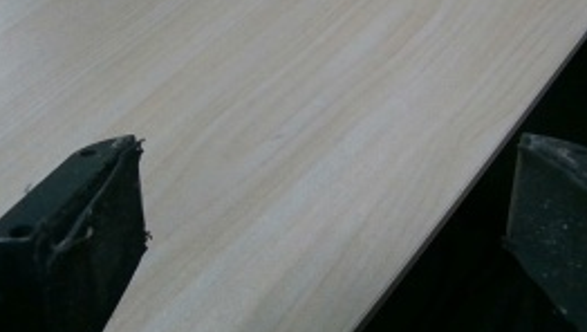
Depth to the spot at pixel (397, 245), please. Answer in centimetres.
14.6
Give me the depth of the spot at pixel (101, 252). Answer in centimetres.
8.1
What distance is the spot at pixel (543, 232) from the camera at in centimetres?
8.7
What is the distance between the spot at pixel (388, 61) and the spot at pixel (399, 43), measured point to point in centimetres?
1.0
nearer the camera? the spot at pixel (399, 43) or the spot at pixel (272, 290)
spot at pixel (272, 290)
farther from camera: the spot at pixel (388, 61) or the spot at pixel (117, 1)?
spot at pixel (117, 1)
